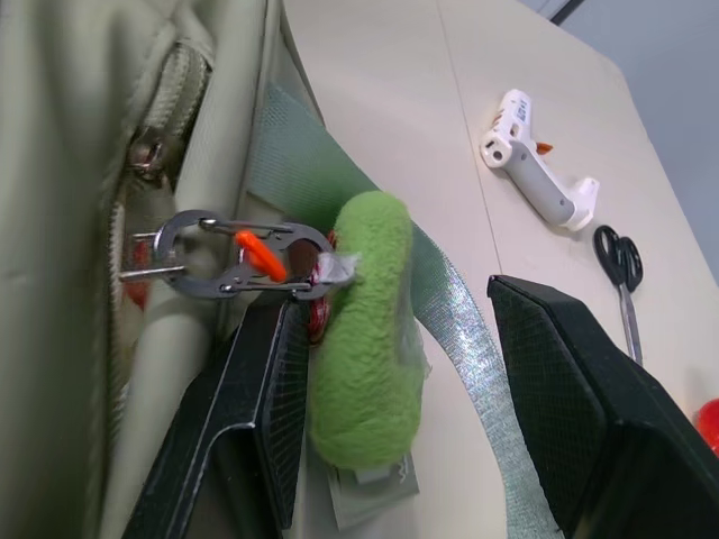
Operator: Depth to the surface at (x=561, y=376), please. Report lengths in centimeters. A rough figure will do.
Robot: That's 7 cm.
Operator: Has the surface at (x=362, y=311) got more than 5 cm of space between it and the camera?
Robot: Yep
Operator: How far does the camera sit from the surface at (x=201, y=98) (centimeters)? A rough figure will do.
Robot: Approximately 9 cm.
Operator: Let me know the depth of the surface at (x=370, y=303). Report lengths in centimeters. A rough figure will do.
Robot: About 10 cm.
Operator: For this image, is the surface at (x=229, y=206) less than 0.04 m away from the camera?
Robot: Nope
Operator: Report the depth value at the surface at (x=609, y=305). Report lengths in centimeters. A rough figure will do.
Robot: 39 cm.
